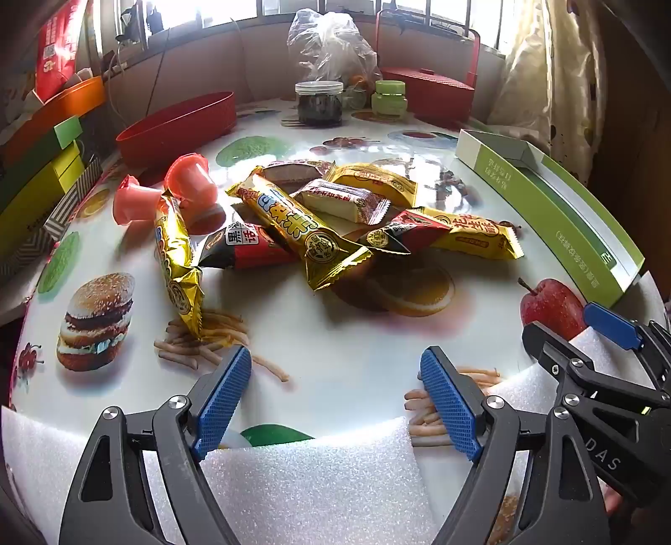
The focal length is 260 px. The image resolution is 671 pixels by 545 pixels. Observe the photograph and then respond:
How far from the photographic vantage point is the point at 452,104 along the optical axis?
36.3cm

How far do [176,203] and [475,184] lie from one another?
0.278 meters

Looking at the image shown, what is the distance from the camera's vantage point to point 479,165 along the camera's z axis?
23.0 cm

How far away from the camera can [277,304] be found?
0.140 m

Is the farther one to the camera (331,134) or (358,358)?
(331,134)

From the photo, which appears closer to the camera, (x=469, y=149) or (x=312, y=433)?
(x=312, y=433)

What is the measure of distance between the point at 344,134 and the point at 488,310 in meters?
0.269

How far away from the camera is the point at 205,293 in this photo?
144mm

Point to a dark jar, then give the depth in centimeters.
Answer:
(319, 103), 30.1 centimeters

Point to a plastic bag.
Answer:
(331, 46)

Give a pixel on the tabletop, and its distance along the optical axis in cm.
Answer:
(336, 336), 12.9 cm

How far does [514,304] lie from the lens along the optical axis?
13.8cm

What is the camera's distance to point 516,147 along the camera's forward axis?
260 mm

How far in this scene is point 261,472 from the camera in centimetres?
8.2

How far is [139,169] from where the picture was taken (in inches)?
10.68

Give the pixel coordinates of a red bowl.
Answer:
(176,126)

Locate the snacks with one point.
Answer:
[319,218]

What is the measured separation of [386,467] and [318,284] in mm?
95

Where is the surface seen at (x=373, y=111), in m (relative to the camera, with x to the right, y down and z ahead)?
(0.067, -0.284, 0.358)

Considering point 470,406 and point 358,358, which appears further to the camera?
point 358,358

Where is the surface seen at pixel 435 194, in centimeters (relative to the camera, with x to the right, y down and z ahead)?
(9.0, -7.7, 20.6)

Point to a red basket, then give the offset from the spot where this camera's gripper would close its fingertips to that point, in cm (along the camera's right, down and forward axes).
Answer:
(428, 88), offset (17.1, -38.2, 21.3)
